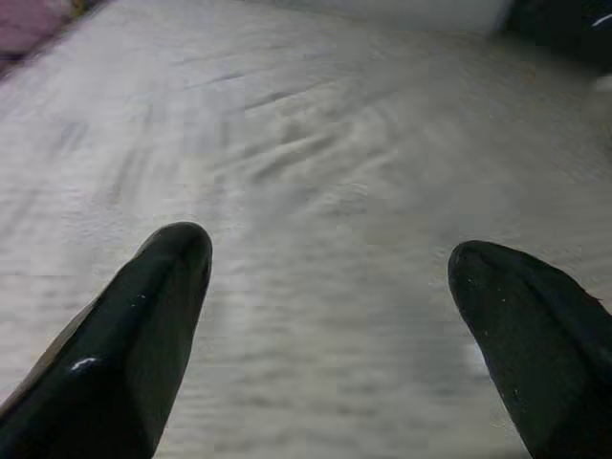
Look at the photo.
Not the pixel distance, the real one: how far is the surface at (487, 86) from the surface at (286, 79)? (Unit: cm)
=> around 50.4 cm
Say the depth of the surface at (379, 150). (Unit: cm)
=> around 47.0 cm
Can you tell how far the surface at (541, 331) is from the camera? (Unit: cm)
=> around 6.8 cm
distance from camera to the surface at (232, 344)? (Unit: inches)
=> around 8.9 in
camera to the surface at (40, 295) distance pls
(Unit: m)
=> around 0.233 m
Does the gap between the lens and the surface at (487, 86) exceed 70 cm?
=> yes
